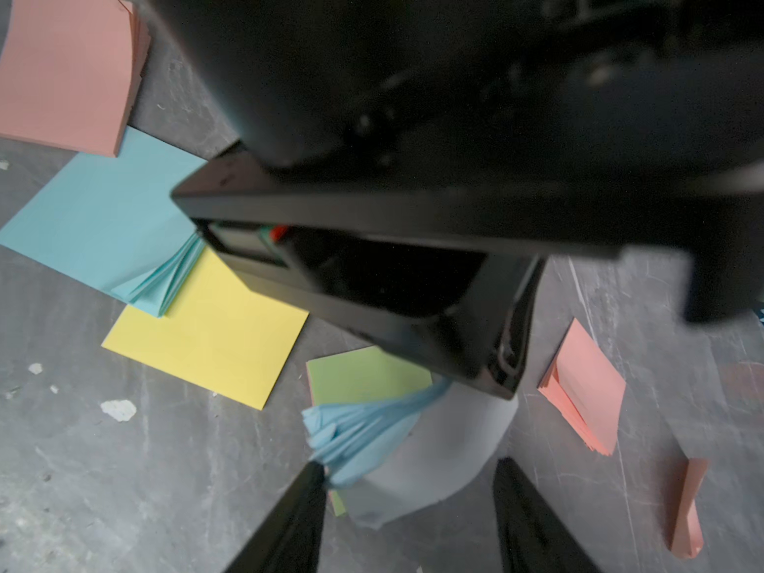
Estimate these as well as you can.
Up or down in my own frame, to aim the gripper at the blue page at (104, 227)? You'd move up.
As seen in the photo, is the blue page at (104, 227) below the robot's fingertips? No.
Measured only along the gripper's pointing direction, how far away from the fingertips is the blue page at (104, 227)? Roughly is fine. That'd be 9 cm.
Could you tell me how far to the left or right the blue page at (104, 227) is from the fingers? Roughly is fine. Probably 14 cm left.
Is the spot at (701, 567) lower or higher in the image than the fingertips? The spot at (701, 567) is lower in the image.
